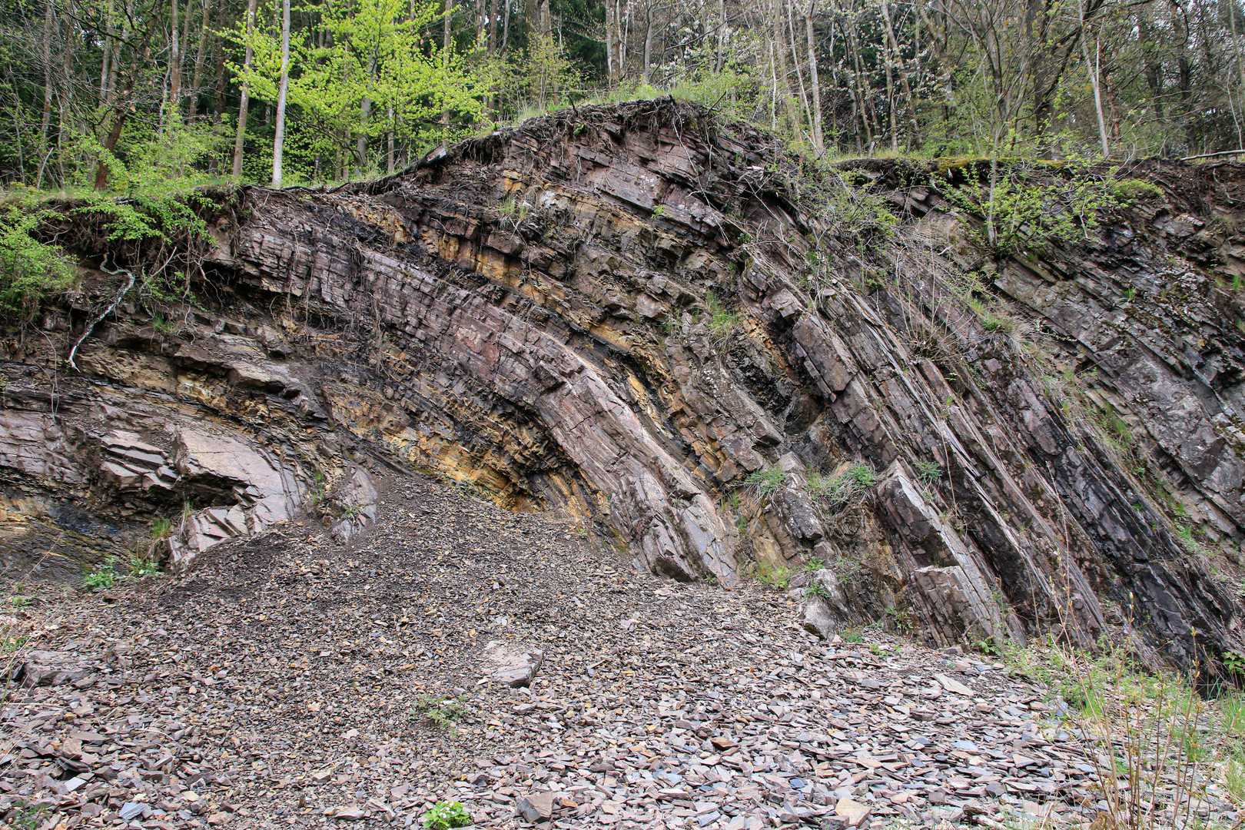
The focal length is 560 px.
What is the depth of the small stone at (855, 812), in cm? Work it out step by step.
Endpoints: (835, 806), (864, 818)
Real span ~ 17.8 cm
Apparent span = sqrt((864 - 835)**2 + (818 - 806)**2) = 31 px
Distance = focal length * real span / apparent span = 560 * 17.8 / 31 = 321.5 cm
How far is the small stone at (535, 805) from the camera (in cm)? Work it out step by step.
Endpoints: (515, 805), (553, 805)
Real span ~ 22.5 cm
Apparent span = 553 - 515 = 38 px
Distance = focal length * real span / apparent span = 560 * 22.5 / 38 = 331.6 cm
